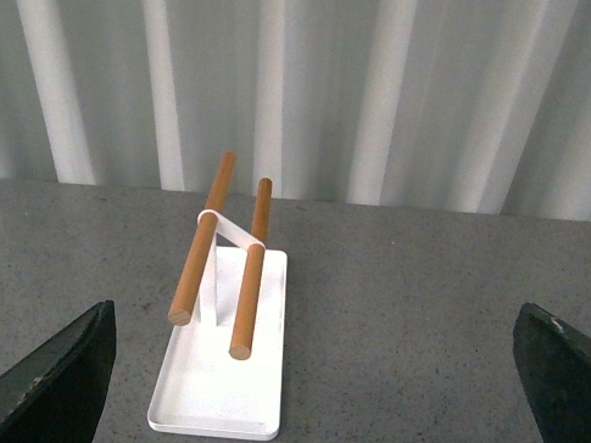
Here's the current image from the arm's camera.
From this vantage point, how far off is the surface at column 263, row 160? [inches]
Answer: 26.4 in
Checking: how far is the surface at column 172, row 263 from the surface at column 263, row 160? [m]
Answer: 0.201 m
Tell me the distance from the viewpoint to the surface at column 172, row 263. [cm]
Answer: 55.6 cm
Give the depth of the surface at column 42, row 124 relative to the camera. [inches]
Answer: 26.2 in
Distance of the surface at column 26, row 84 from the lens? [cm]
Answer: 63.7 cm
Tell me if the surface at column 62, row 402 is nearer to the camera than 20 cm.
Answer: Yes
